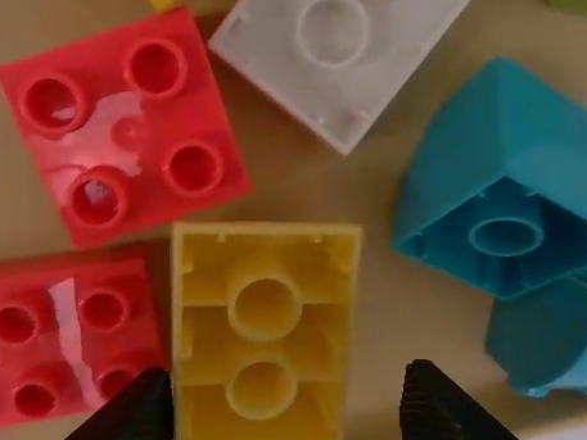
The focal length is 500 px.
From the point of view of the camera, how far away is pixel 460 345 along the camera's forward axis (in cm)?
12.4

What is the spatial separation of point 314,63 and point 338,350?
0.175 feet

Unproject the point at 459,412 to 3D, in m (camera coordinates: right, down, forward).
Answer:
(0.023, 0.027, 0.072)

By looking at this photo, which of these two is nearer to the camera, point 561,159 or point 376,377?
point 561,159

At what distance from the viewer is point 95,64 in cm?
7.9

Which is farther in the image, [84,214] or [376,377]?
[376,377]

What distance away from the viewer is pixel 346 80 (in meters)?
0.091

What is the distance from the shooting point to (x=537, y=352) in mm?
107

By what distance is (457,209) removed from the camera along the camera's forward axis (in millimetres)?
100

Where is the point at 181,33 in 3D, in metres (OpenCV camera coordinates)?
(-0.018, -0.030, 0.080)

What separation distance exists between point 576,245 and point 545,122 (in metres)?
0.024

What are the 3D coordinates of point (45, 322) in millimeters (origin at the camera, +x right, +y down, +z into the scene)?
(-48, 20, 97)

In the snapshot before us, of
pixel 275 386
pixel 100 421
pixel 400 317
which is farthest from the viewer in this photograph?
pixel 400 317

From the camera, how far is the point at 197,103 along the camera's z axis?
0.083 m

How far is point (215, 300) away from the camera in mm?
88

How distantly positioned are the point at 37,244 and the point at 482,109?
0.093 m

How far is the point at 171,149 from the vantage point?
3.24 inches

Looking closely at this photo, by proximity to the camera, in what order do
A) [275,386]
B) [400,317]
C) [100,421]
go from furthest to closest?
[400,317] → [275,386] → [100,421]

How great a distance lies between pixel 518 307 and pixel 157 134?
8.7 centimetres

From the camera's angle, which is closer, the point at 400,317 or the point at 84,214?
the point at 84,214

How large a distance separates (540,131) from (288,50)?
1.88 inches

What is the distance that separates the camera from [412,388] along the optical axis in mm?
89

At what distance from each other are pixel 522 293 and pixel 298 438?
55 mm
